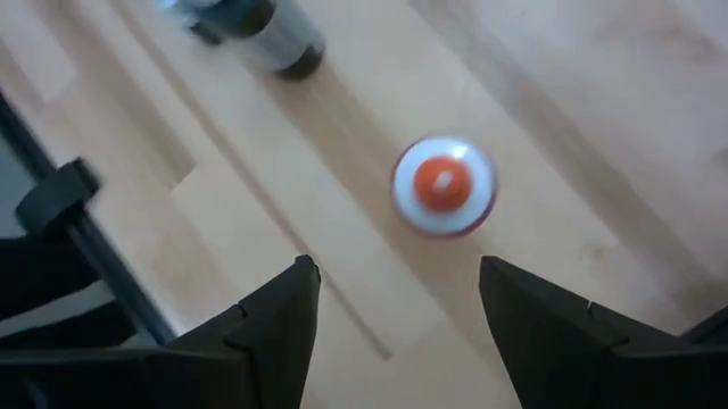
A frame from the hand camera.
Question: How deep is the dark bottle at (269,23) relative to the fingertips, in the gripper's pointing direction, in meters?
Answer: 0.069 meters.

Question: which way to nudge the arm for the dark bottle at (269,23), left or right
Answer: Left.

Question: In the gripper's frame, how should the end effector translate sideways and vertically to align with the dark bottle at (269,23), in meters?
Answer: Left by 0.050 meters, then up by 0.073 meters.

